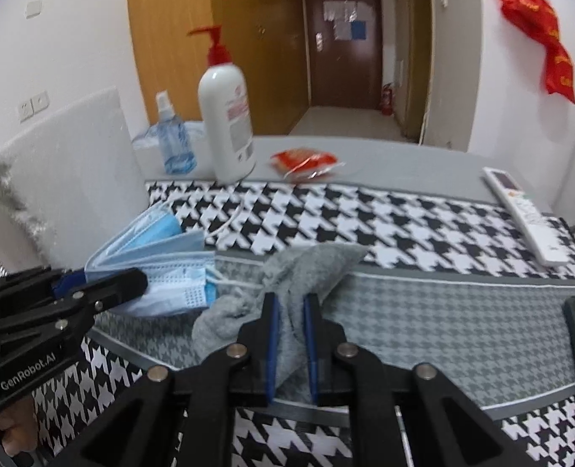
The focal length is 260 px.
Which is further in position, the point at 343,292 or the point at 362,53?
the point at 362,53

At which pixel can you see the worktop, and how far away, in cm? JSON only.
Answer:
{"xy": [374, 154], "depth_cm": 35.7}

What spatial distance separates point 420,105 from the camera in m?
2.091

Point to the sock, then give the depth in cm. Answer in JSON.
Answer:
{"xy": [290, 284], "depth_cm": 12.5}

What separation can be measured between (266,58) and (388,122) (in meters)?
1.819

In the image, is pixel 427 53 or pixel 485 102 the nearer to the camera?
pixel 485 102

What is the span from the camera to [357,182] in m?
0.298

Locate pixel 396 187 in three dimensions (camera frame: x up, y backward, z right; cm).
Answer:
(5.5, -28.4, 12.9)

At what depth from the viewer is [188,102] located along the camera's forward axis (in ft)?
4.219

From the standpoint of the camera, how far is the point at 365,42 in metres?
2.650

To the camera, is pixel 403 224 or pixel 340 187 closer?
pixel 403 224

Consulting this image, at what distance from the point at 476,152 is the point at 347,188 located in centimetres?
112.8

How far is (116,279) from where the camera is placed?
124 millimetres

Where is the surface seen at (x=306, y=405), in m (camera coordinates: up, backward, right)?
(-0.097, -0.123, 0.010)

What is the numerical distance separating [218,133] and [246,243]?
0.446 feet

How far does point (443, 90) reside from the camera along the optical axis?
1.206 meters

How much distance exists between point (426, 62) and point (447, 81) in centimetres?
104.4

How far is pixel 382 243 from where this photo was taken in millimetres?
217

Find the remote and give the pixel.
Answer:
(522, 213)

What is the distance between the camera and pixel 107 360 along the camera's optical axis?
143 mm
